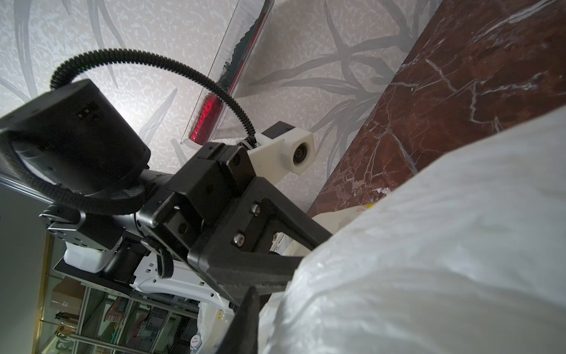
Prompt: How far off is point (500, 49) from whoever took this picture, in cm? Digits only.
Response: 28.5

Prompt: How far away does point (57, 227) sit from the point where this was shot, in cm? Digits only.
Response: 16.5

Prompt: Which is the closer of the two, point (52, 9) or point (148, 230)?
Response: point (148, 230)

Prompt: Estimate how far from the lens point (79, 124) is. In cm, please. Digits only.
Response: 11.2

